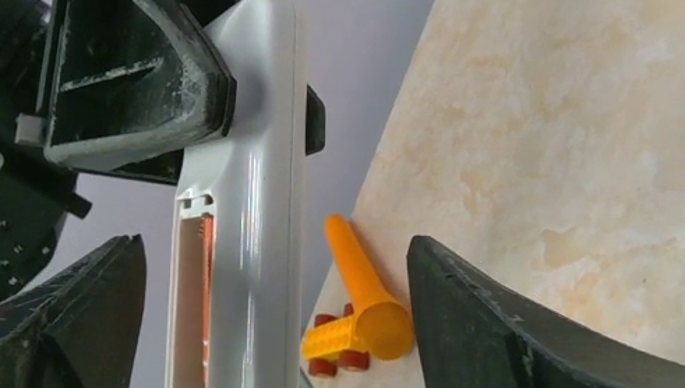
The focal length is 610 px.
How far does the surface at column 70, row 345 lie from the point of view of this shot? approximately 9.6 centimetres
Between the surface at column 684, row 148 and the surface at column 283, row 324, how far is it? approximately 30.9 centimetres
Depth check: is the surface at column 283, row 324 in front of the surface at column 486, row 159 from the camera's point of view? yes
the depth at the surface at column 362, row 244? approximately 66.8 centimetres
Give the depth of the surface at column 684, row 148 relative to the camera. approximately 36.2 centimetres
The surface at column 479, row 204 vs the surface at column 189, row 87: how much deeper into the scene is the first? approximately 37.3 centimetres
